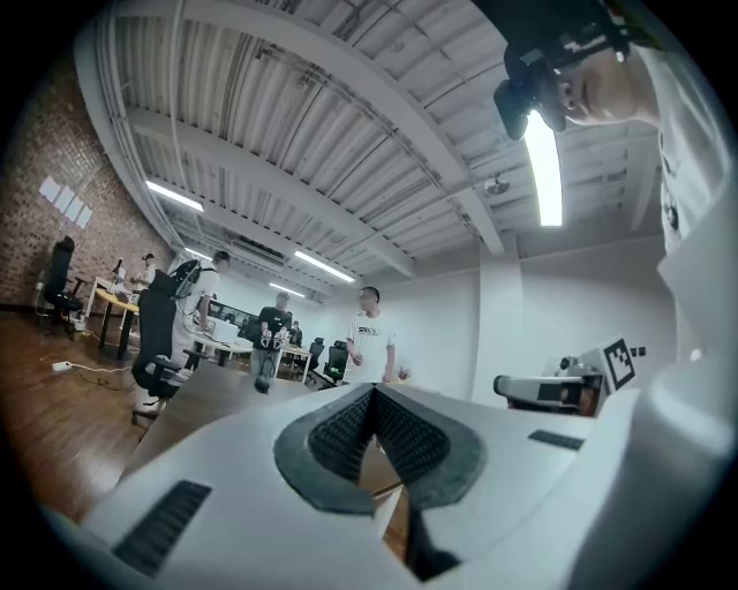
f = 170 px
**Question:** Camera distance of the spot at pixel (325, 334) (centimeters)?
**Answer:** 515.7 centimeters

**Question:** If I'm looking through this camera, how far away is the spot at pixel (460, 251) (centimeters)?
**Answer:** 266.4 centimeters

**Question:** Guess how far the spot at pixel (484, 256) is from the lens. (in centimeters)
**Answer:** 214.7 centimeters

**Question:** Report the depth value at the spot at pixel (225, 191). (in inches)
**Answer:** 87.3 inches

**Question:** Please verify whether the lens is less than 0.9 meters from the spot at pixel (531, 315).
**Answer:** no

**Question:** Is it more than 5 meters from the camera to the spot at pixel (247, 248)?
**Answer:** no

